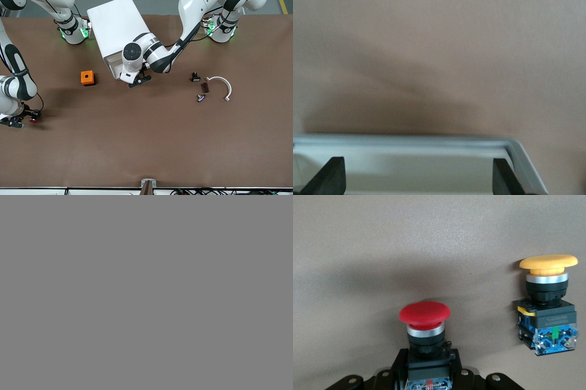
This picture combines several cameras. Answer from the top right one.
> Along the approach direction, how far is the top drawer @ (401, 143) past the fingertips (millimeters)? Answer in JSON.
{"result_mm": 124}
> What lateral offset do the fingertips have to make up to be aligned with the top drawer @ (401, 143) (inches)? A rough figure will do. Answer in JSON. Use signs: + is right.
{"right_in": -1}
